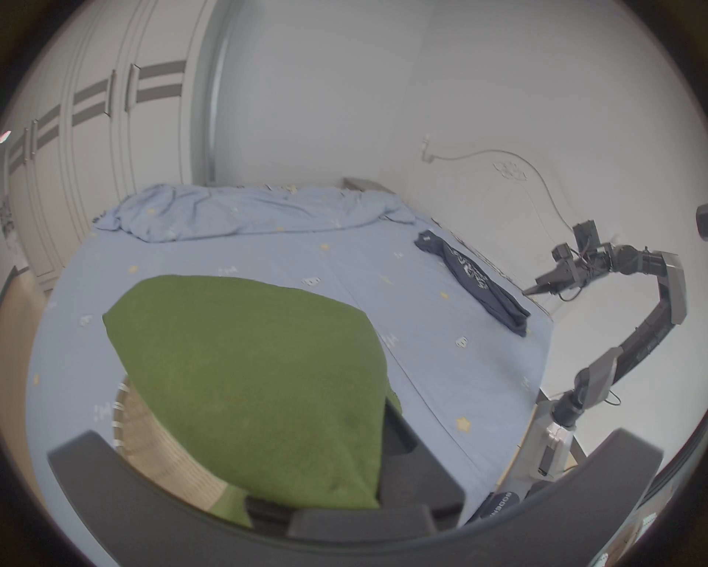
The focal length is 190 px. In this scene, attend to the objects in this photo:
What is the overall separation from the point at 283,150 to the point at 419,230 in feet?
4.049

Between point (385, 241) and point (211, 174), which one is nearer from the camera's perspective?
point (385, 241)

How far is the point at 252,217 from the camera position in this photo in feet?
2.054

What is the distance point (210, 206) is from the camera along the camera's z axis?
586 mm

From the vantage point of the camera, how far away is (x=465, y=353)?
456mm

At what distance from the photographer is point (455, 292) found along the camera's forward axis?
0.671m

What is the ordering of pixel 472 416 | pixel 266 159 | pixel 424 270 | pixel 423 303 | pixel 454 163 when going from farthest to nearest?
1. pixel 266 159
2. pixel 454 163
3. pixel 424 270
4. pixel 423 303
5. pixel 472 416

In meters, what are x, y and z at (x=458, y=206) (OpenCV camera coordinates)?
(0.711, -0.523, 1.147)

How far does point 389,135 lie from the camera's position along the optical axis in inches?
62.21

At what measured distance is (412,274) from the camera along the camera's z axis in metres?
0.685

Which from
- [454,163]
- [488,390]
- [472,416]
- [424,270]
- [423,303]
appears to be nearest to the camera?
[472,416]

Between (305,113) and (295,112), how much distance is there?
83 mm

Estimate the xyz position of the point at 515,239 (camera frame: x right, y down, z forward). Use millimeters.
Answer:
(931, -257, 879)

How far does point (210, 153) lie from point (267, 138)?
1.475 feet

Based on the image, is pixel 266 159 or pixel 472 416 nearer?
pixel 472 416

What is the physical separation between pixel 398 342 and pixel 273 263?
402mm

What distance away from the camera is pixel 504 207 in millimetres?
896

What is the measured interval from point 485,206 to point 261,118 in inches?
65.43

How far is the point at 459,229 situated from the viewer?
117.9 centimetres

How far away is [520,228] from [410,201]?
0.887 metres

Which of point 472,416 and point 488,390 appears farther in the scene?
point 488,390

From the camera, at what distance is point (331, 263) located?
59.5 cm

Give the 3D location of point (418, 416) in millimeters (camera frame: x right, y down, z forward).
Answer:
(122, 254, 308)
